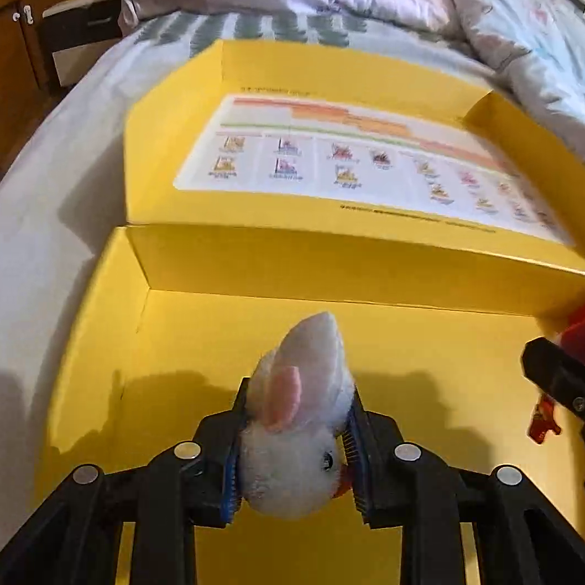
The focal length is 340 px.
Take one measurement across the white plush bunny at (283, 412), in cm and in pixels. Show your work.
True size ≈ 2.8 cm
Opposite edges: (246, 407), (347, 421)
Size in pixels = √((347 - 246)² + (421 - 407)²) = 102 px
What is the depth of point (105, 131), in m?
0.248
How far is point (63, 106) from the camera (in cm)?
30.3
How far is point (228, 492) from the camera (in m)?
0.068
